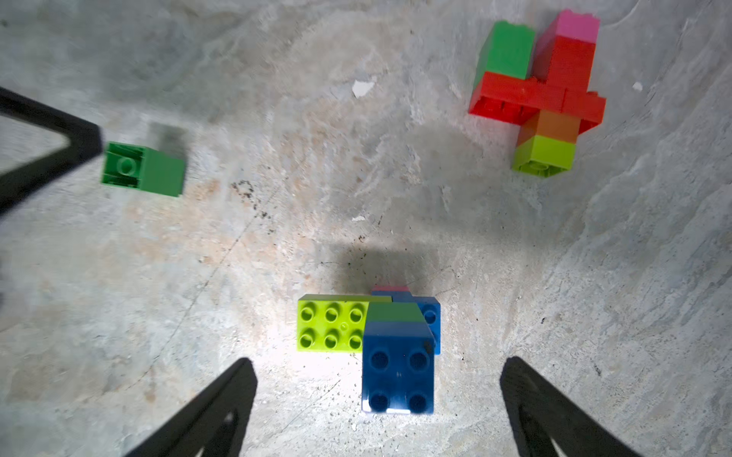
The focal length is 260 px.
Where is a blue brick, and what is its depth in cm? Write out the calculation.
Position in the image: (397, 387)
Edge pixels: (362, 366), (433, 368)
Size in the image = √((433 - 362)² + (368 - 366)²) = 71 px
Actual size ≈ 3.1 cm
Depth = focal length × actual size / size in the image = 260 × 3.1 / 71 = 11.4 cm
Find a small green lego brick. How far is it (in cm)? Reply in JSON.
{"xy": [138, 167], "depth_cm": 20.1}
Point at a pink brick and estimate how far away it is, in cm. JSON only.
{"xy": [575, 26], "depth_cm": 20.7}
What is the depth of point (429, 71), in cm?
23.8
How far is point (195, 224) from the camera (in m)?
0.234
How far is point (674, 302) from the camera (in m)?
0.227
